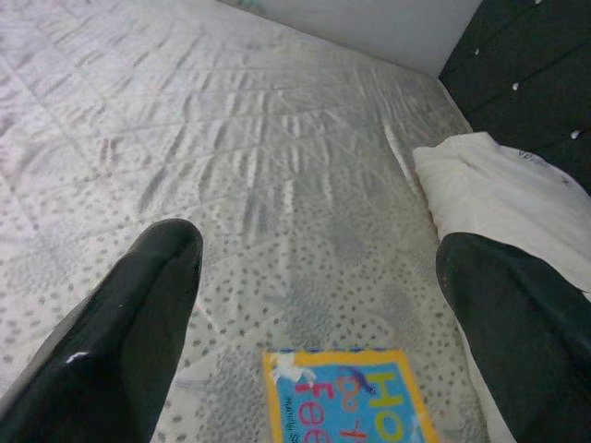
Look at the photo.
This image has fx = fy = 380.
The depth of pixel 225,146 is 65.2 cm.
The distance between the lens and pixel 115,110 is 62.5 cm.
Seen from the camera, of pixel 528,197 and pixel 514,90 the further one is pixel 514,90.
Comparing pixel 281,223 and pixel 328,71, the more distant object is pixel 328,71.
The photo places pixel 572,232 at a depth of 52.7 cm.
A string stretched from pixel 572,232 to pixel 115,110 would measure 73.0 cm.
